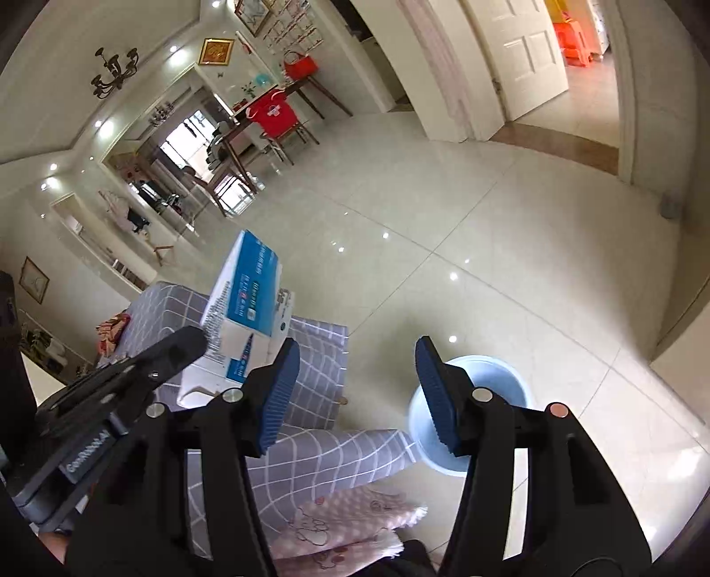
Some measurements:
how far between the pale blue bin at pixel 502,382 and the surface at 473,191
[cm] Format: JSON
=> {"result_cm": 90.4}
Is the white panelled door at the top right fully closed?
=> No, it's open.
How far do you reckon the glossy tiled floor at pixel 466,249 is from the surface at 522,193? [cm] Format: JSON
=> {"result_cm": 37.9}
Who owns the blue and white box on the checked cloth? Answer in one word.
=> Unknown
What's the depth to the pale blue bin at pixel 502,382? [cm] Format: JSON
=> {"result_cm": 49.6}
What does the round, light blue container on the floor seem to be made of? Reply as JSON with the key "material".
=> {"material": "plastic"}
